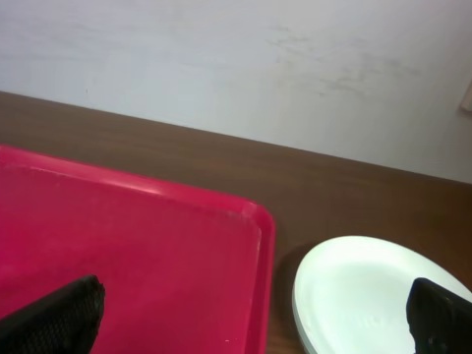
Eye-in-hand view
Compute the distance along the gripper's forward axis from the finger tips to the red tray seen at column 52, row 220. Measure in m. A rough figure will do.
0.21 meters
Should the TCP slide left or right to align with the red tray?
left
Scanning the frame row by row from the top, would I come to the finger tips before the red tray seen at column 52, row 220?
no
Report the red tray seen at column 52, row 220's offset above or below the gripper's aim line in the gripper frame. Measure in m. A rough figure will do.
down by 0.11 meters
